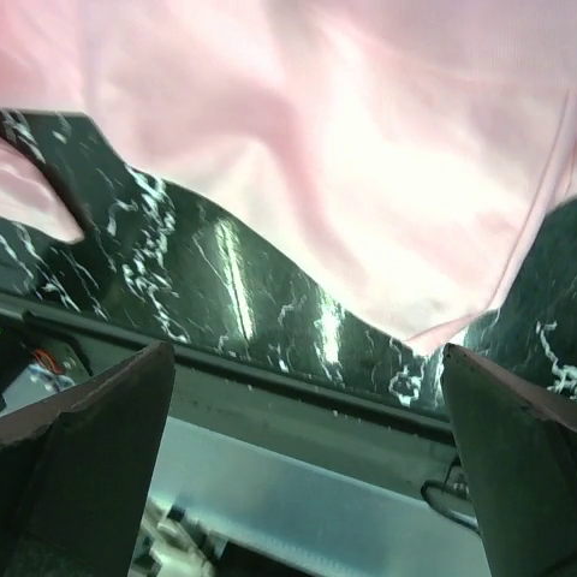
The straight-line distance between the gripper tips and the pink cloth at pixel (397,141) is 10.7 cm.
